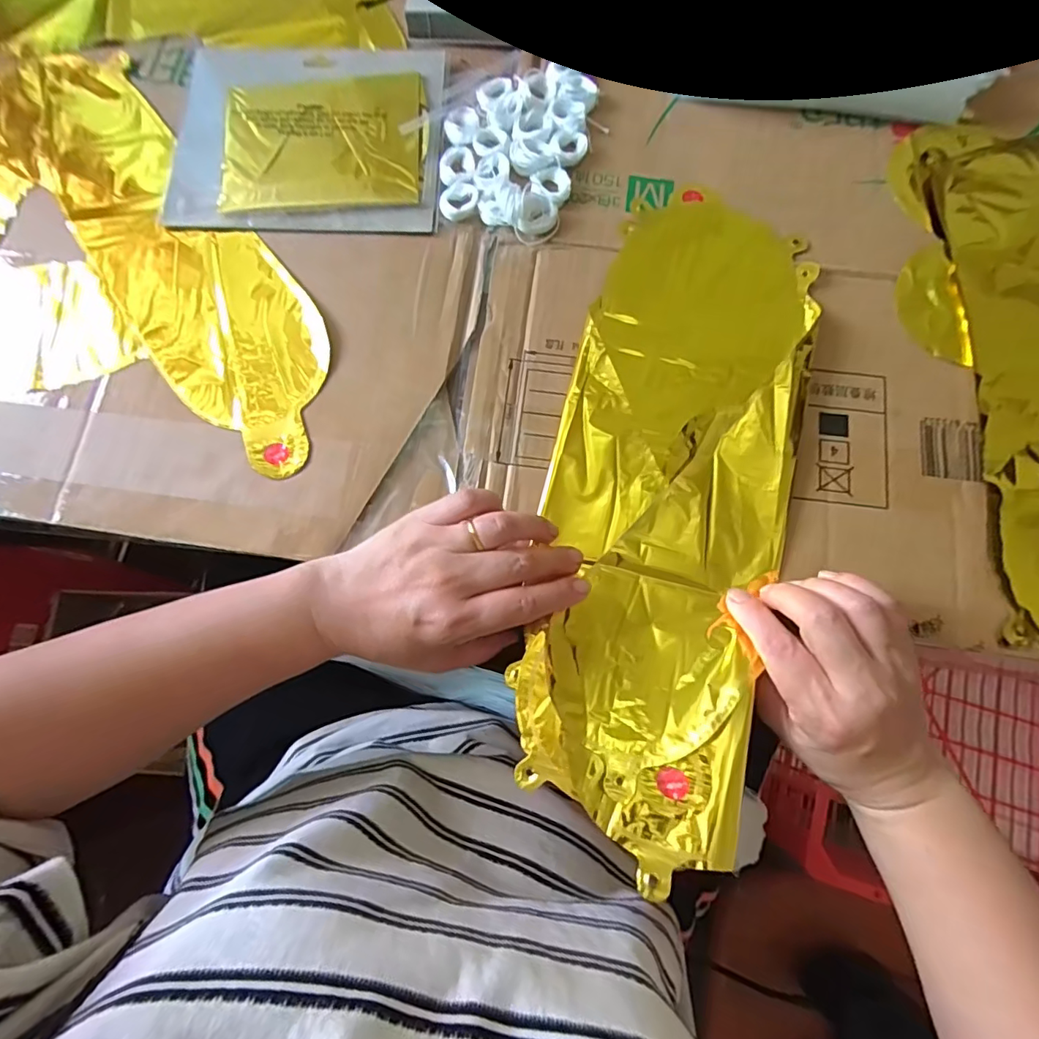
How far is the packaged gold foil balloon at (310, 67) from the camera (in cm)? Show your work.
Edge pixels: (177, 140), (441, 142)
Physical span ≈ 19.9 cm
Span in pixels = √((441 - 177)² + (142 - 140)²) = 264 px
Focal length ≈ 520 px
Depth = focal length × physical span / span in pixels = 520 × 19.9 / 264 = 39.2 cm
